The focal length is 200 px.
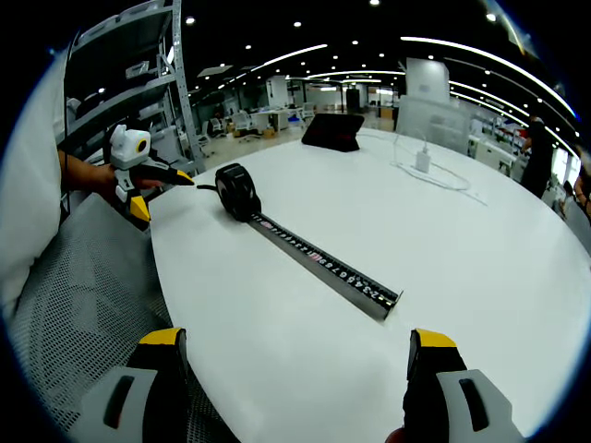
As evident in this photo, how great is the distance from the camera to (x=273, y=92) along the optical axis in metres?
4.759

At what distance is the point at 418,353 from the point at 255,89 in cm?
680.2

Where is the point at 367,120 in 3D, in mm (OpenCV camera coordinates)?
(1780, -2932, 4157)

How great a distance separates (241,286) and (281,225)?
4.30 inches

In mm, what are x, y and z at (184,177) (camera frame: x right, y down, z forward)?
(-226, -113, 328)

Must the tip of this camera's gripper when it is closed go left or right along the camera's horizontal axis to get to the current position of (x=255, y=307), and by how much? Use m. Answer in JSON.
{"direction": "left", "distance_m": 0.046}

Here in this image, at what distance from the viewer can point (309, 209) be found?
0.301m

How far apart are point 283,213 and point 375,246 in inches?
5.68

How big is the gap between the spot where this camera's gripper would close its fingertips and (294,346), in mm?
38

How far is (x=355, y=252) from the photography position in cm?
22.2

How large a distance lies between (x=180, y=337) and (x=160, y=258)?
21.2 centimetres

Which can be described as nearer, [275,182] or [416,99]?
[275,182]

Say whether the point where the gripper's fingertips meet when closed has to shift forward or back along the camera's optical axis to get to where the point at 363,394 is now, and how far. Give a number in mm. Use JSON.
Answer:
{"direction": "back", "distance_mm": 20}

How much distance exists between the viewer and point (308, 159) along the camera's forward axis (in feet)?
1.602

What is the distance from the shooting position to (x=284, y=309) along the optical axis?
0.174 meters

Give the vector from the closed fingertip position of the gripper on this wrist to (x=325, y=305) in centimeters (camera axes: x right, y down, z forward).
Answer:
(2.1, 0.4, 4.9)

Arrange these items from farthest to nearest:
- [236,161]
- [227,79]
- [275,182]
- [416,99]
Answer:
[227,79], [416,99], [236,161], [275,182]

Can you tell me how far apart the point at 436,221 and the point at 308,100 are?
20.376ft

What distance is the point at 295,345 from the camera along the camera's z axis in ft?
0.476

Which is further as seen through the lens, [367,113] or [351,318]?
[367,113]

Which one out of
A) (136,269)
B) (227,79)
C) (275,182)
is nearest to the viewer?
(136,269)

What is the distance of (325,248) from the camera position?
0.760ft

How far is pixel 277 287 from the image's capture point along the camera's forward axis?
0.638ft

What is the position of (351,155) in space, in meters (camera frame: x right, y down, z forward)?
(0.146, -0.219, 0.494)

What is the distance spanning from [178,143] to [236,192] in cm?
116.9

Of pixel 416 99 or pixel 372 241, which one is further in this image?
pixel 416 99

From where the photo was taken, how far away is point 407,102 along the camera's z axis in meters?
0.836
